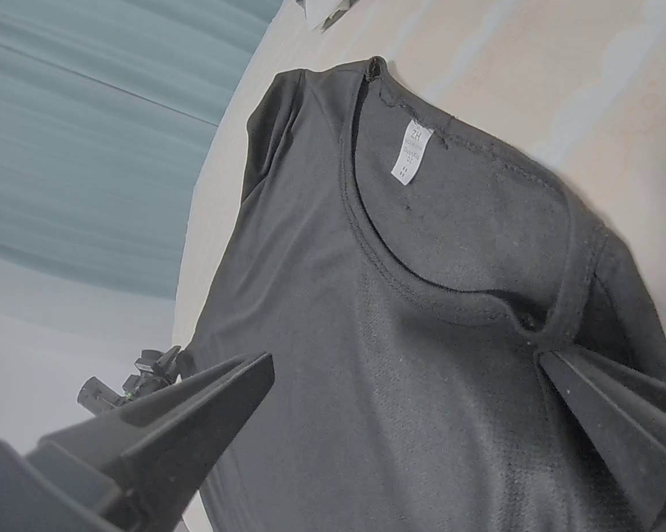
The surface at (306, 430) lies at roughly 19 cm from the camera.
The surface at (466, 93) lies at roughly 11 cm from the camera.
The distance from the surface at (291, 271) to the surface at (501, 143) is 17 cm.
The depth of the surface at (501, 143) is 9 cm.
